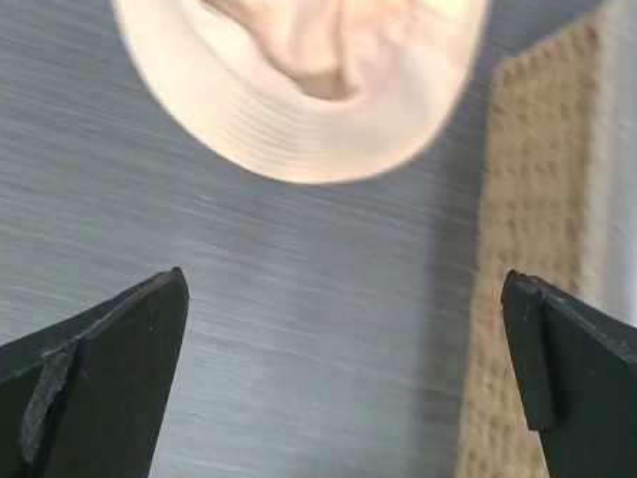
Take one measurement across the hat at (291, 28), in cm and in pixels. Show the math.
Actual size: about 25.0 cm
Edges: (121, 28), (481, 28)
Size in the image = 481 - 121 = 360 px
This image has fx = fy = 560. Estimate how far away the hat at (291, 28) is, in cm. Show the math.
Distance = focal length * actual size / size in the image = 560 * 25.0 / 360 = 38.9 cm
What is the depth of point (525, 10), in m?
0.431
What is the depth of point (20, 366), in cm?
8.1
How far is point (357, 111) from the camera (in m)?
0.373
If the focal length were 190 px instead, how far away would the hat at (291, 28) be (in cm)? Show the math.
Distance = focal length * actual size / size in the image = 190 * 25.0 / 360 = 13.2 cm
